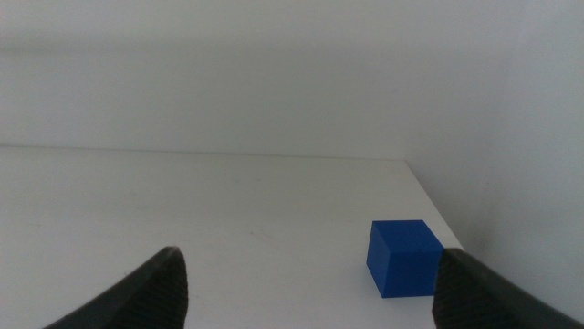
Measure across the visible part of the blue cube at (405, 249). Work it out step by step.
Physical span ≈ 6.9 cm
Endpoints: (405, 220), (405, 296)
Span in pixels = 296 − 220 = 76 px
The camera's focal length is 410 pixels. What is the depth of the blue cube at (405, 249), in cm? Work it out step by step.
Depth = focal length × physical span / span in pixels = 410 × 6.9 / 76 = 37.2 cm
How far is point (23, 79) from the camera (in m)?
0.618
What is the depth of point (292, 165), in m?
0.639
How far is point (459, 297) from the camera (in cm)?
10.4
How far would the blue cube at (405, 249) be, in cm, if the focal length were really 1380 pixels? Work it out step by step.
Depth = focal length × physical span / span in pixels = 1380 × 6.9 / 76 = 125.3 cm
